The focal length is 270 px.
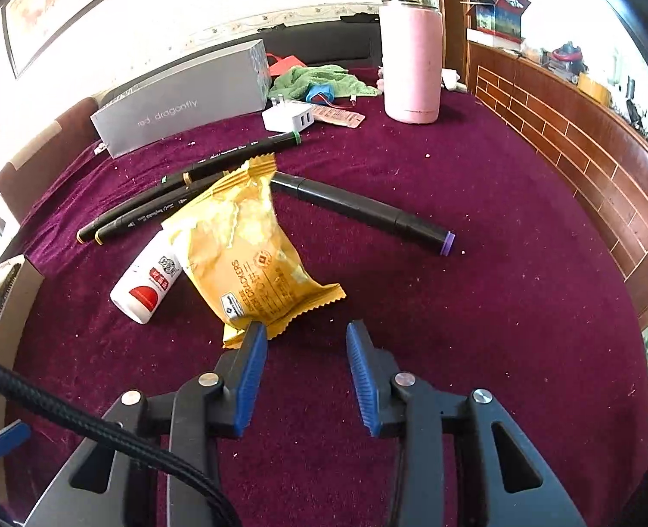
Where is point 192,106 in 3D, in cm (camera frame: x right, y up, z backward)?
(-17.9, 22.0, -28.9)

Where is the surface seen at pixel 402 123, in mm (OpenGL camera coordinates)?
(92, 159, -263)

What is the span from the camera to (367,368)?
0.08 m

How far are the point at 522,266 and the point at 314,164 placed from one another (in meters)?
0.18

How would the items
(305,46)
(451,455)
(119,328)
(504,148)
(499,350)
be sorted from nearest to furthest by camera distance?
(451,455)
(499,350)
(119,328)
(504,148)
(305,46)

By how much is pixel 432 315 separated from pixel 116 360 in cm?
18.8

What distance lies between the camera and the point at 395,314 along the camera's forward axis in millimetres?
131

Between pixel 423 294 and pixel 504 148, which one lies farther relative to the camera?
pixel 504 148

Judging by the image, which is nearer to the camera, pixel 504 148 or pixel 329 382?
pixel 329 382

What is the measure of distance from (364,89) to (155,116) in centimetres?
31.0

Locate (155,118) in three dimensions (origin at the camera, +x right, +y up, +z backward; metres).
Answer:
(-0.243, 0.214, -0.288)

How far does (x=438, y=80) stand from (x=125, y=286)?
33.6 cm

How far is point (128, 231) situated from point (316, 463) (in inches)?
9.22

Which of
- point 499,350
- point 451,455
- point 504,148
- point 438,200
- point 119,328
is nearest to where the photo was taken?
point 451,455

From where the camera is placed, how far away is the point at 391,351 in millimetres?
119

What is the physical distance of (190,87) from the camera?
0.27 metres

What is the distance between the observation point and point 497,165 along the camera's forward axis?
204mm

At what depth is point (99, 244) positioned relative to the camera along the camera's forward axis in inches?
7.42

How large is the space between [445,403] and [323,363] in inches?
2.49

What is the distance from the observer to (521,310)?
12.1cm

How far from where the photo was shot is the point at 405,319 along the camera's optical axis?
0.420ft

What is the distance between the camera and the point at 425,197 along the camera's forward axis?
182 mm

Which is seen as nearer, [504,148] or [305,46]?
[504,148]
